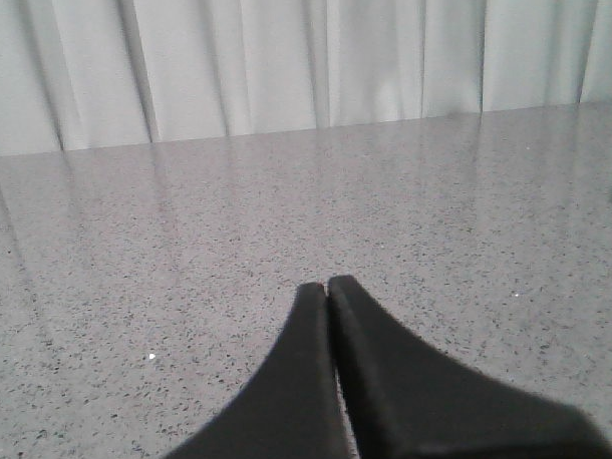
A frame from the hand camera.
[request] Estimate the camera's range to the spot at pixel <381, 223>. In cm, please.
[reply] Roughly 42.0cm.
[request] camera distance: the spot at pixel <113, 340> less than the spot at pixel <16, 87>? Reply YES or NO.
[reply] YES
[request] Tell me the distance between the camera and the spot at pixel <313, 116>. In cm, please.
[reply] Depth: 72.7cm.
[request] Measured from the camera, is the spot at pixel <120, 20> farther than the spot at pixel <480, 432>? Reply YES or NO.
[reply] YES
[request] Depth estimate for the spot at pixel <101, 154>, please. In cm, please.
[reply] Looks like 66.5cm.
